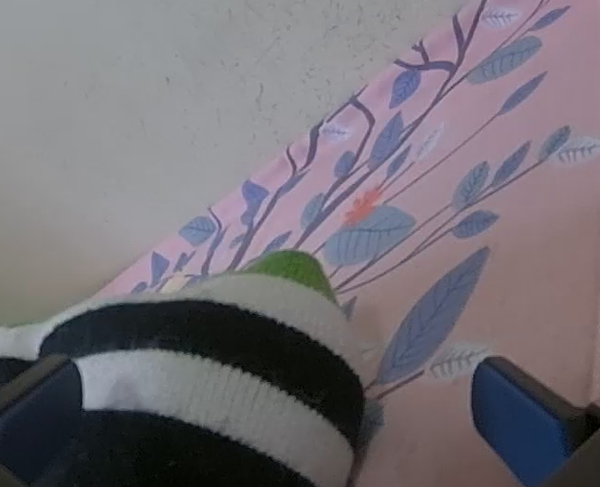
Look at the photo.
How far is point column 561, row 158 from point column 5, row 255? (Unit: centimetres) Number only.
60.9

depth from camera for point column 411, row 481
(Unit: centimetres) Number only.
18.4

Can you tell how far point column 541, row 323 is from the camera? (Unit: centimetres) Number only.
18.6

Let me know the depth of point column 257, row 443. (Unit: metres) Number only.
0.167

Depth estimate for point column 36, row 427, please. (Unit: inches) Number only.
4.4

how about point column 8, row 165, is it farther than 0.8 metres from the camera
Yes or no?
No

